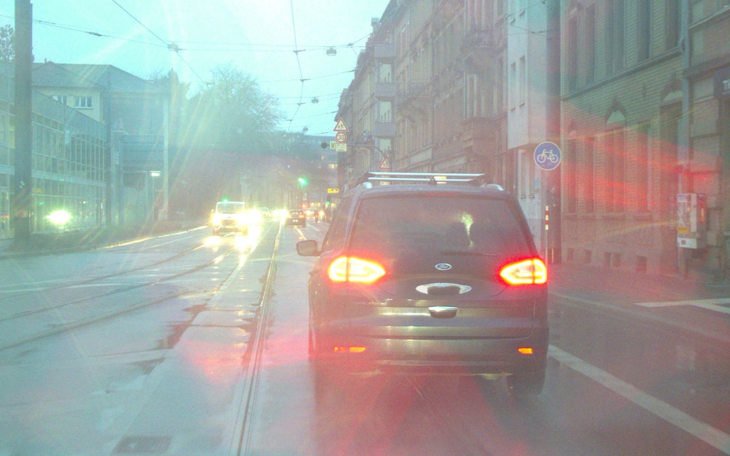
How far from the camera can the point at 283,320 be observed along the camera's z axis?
31.6ft

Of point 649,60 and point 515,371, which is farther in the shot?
point 649,60

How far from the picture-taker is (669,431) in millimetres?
9484

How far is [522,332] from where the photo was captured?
9.65 metres

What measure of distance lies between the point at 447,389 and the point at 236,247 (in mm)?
1791

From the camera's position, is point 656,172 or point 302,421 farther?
point 656,172

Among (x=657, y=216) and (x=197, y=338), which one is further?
(x=657, y=216)

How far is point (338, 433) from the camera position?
9.44 meters

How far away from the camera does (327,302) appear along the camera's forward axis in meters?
9.59

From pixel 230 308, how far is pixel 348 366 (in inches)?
36.0

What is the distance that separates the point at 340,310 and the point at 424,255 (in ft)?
2.33

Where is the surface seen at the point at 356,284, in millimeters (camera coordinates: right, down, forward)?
(-62, 399, 9706)

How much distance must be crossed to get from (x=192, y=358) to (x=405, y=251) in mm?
1665

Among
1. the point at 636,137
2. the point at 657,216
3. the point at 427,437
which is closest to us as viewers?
the point at 427,437

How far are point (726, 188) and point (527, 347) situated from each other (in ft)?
53.8

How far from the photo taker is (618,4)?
33182 millimetres

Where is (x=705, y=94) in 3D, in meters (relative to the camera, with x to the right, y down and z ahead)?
(6.55, -2.56, 26.16)

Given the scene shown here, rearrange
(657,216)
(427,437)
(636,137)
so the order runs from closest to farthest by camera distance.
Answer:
1. (427,437)
2. (657,216)
3. (636,137)

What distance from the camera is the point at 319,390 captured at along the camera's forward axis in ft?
31.2

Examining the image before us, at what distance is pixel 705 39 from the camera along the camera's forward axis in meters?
26.1

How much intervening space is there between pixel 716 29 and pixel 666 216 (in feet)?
15.9

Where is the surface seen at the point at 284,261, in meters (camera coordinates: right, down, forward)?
(-0.57, 0.24, 9.64)

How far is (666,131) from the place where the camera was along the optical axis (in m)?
28.8
